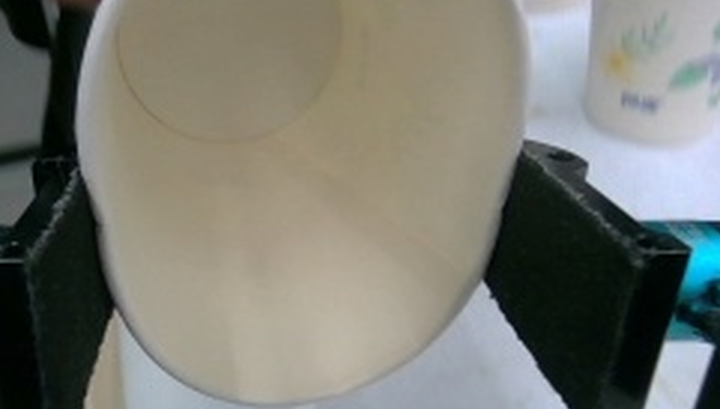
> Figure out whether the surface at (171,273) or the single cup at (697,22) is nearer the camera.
surface at (171,273)
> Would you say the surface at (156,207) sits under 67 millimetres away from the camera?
no
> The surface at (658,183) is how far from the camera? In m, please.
0.284
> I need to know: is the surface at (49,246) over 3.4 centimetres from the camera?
yes
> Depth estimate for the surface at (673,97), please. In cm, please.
28.5
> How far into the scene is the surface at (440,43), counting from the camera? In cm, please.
11.0
